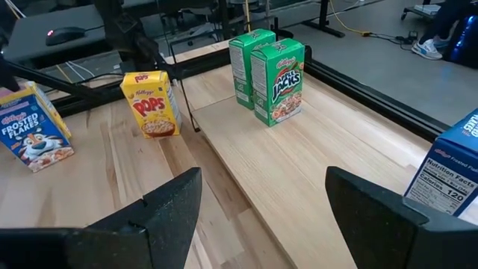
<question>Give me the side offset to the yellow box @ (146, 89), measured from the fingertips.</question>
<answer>18.6 cm left</answer>
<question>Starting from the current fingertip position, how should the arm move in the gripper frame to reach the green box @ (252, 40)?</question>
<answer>0.0 cm left, 6.0 cm up, 32.3 cm forward</answer>
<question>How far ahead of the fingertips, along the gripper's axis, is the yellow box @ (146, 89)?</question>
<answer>33.1 cm</answer>
